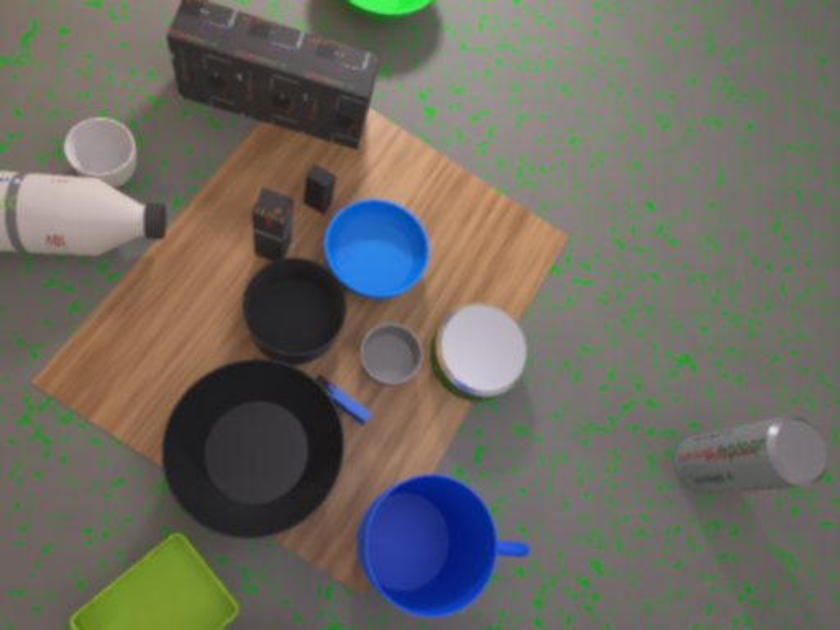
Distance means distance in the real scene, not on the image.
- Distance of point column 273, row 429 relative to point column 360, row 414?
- 3 inches
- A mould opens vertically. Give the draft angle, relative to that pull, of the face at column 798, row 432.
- 89 deg
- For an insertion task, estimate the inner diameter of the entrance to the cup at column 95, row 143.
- 2 inches
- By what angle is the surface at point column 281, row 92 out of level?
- 90 deg
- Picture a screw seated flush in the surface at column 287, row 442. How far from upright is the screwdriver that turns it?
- 0 deg
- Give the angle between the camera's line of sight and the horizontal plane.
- 69 deg
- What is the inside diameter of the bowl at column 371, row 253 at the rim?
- 4 inches
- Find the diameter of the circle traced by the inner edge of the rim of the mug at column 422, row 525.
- 4 inches
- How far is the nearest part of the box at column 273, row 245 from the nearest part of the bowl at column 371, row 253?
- 1 inch
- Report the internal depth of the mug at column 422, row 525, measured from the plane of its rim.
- 4 inches
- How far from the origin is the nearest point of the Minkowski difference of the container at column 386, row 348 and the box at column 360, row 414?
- 1 inch
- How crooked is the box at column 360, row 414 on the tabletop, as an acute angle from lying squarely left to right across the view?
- 35 deg
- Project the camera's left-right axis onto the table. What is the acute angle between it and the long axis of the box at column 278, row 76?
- 12 deg
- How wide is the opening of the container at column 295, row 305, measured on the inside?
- 3 inches
